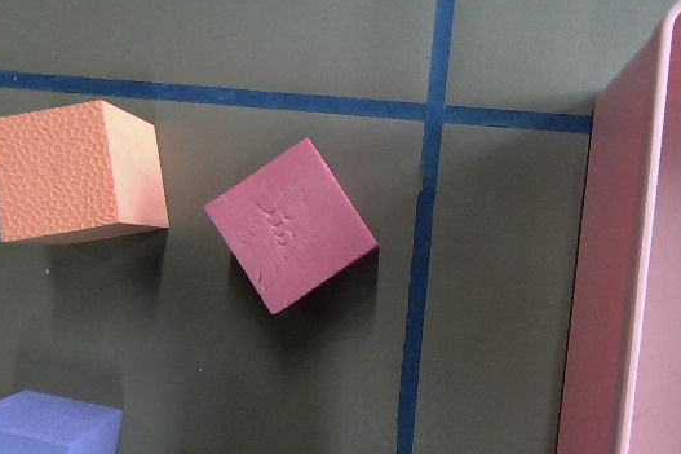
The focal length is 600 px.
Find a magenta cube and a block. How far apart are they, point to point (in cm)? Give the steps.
Magenta cube: pixel (290, 224), depth ≈ 28.2 cm
Block: pixel (78, 177), depth ≈ 28.5 cm
Gap across the image ≈ 10.4 cm
Depth gap = 28.5 - 28.2 = 0.3 cm
Straight-line distance = sqrt(gap across the image^2 + depth gap^2) = sqrt(10.4^2 + 0.3^2) = 10.4 cm
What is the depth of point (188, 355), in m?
0.342
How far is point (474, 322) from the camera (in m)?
0.334
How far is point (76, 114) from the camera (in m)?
0.285
